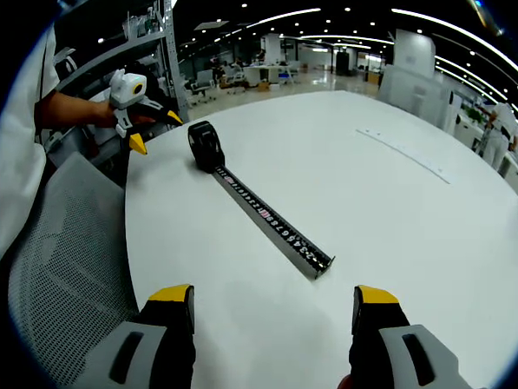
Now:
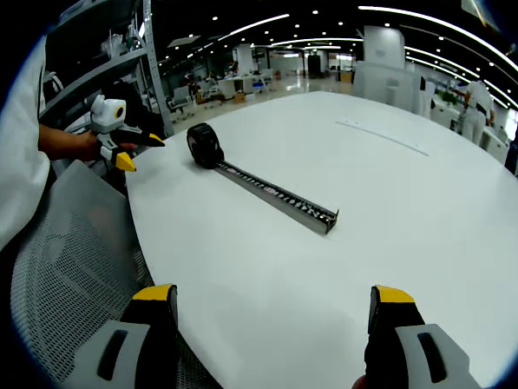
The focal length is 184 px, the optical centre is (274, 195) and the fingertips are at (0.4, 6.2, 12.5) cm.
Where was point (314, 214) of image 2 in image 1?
[307, 255]
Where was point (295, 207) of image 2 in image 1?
[287, 242]
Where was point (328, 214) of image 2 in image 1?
[322, 258]
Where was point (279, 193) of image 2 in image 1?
[274, 219]
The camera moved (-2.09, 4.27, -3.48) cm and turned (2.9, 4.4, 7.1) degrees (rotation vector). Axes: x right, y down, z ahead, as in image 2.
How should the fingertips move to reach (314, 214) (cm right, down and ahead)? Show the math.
In image 1: (307, 255)
Lens distortion: small
Without the rotation = (307, 255) rotated by (-2.9, -4.4, -7.1) degrees = (301, 261)
Shift in y = 261 - 214 = 47 px
Pixels from centre = 261 - 195 = 66 px
Depth = (focal length * move down - pixels from centre * move ahead) / shift = (184 * 4.27 - 66 * (-3.48)) / 47 = (785.68 - (-229.68)) / 47 = 1015.36 / 47 = 21.6 cm
Right of the camera = (x - centre x) * depth / focal length = (314 - 274) * 21.6 / 184 = 4.7 cm
Down from the camera = (y - centre y) * depth / focal length = (214 - 195) * 21.6 / 184 = 2.2 cm
From the fingertips = (right, down, depth) - fingertips = (4.7, 2.2, 21.6) - (0.4, 6.2, 12.5) = (4.3, -4.0, 9.1) cm
Between the fingers? no
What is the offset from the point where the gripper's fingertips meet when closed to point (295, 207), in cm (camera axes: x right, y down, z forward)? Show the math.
In image 1: (287, 242)
Lens distortion: small
Without the rotation = (287, 242) rotated by (-2.9, -4.4, -7.1) degrees = (279, 251)
Shift in y = 251 - 207 = 44 px
Pixels from centre = 251 - 195 = 56 px
Depth = (focal length * move down - pixels from centre * move ahead) / shift = (184 * 4.27 - 56 * (-3.48)) / 44 = (785.68 - (-194.88)) / 44 = 980.56 / 44 = 22.3 cm
Right of the camera = (x - centre x) * depth / focal length = (295 - 274) * 22.3 / 184 = 2.5 cm
Down from the camera = (y - centre y) * depth / focal length = (207 - 195) * 22.3 / 184 = 1.5 cm
From the fingertips = (right, down, depth) - fingertips = (2.5, 1.5, 22.3) - (0.4, 6.2, 12.5) = (2.1, -4.7, 9.8) cm
Between the fingers? no
